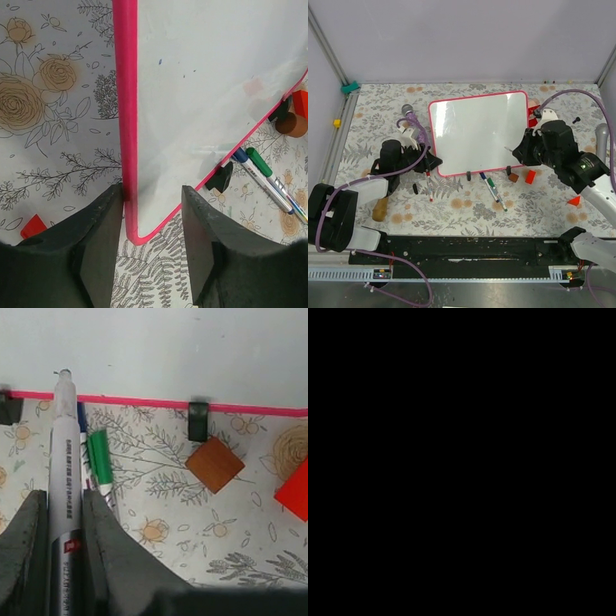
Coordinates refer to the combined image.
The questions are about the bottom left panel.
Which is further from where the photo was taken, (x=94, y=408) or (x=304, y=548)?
(x=94, y=408)

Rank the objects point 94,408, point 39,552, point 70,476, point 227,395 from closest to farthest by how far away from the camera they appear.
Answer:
point 39,552, point 70,476, point 227,395, point 94,408

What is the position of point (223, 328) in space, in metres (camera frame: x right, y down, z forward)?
(0.040, -0.079, 0.295)

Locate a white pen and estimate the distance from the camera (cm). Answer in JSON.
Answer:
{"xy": [64, 431], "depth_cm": 15.2}

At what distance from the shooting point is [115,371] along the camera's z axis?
0.334 metres

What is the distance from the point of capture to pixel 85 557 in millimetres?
110

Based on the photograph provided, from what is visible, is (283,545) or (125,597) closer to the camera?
(125,597)

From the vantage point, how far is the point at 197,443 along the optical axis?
36.4cm

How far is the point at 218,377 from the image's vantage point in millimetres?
319

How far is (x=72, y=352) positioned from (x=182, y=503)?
137mm

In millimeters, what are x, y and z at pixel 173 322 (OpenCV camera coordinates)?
(11, -85, 297)

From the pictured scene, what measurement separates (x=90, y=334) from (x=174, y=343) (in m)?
0.056

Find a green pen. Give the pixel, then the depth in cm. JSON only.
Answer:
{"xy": [97, 457], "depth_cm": 36.7}

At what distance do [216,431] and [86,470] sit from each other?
0.100m

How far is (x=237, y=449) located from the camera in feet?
1.179

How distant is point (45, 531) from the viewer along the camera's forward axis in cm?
10.9

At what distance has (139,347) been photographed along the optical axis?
317 millimetres

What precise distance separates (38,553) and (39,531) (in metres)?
0.012

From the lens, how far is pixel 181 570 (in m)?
0.366
